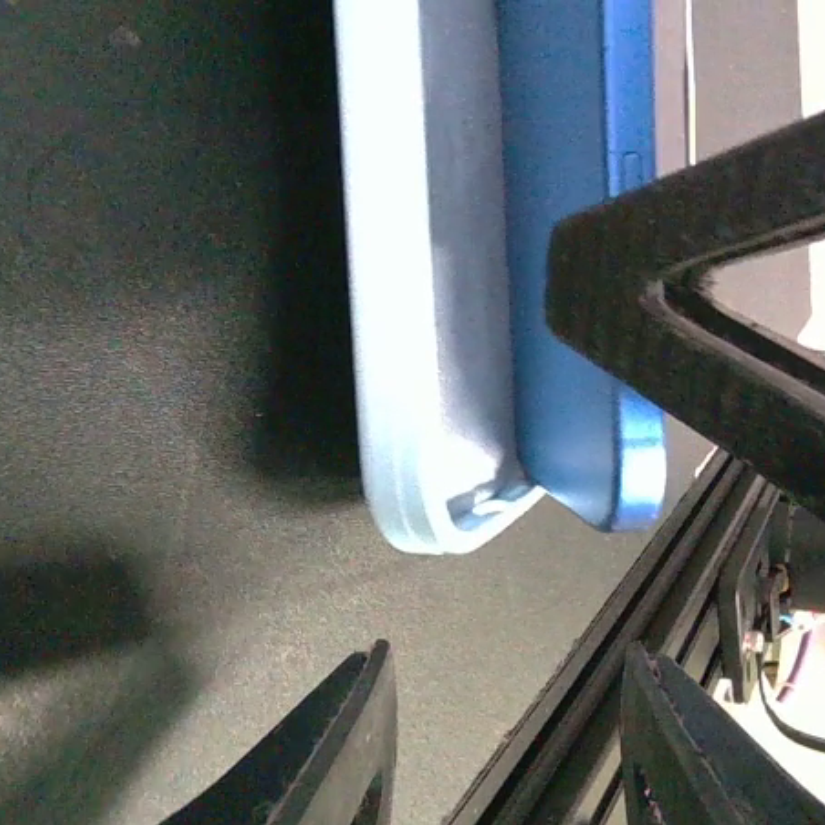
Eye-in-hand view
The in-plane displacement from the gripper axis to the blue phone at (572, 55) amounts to 0.008 meters right and 0.077 meters up.
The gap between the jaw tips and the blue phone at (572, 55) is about 0.088 meters.
